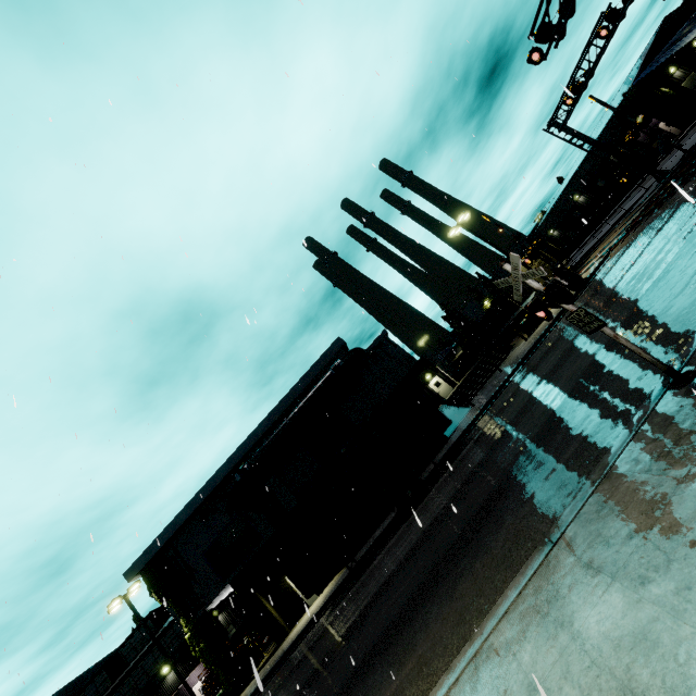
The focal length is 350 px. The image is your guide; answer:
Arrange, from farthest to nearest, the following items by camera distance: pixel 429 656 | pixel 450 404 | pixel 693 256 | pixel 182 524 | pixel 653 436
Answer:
pixel 450 404
pixel 182 524
pixel 693 256
pixel 429 656
pixel 653 436

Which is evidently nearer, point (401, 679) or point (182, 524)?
point (401, 679)

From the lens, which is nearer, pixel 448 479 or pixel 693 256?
pixel 693 256

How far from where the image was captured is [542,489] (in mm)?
6734

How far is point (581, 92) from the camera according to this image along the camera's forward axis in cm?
2386

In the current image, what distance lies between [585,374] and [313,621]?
715 inches

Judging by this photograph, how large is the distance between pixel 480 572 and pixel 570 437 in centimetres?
331

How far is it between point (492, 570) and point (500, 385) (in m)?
15.6

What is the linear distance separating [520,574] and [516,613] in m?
0.58

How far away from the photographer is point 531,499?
6.84 metres

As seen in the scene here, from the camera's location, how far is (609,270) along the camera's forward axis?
18.3 meters

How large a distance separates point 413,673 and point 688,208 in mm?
17295

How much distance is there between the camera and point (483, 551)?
700 centimetres

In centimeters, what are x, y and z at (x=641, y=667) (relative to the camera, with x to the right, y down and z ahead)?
(217, 236, 258)

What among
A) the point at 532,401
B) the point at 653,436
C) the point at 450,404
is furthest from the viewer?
the point at 450,404

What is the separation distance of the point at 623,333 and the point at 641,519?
7338mm

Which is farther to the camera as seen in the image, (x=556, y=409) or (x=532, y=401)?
(x=532, y=401)

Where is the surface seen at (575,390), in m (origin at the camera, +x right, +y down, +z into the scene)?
(6.01, 1.13, 9.18)

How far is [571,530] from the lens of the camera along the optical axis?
177 inches

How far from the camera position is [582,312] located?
5.00m

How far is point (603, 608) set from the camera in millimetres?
3230

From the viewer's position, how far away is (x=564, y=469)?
6.54 m

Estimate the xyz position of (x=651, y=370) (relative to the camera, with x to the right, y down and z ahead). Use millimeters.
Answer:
(5575, 409, 6383)
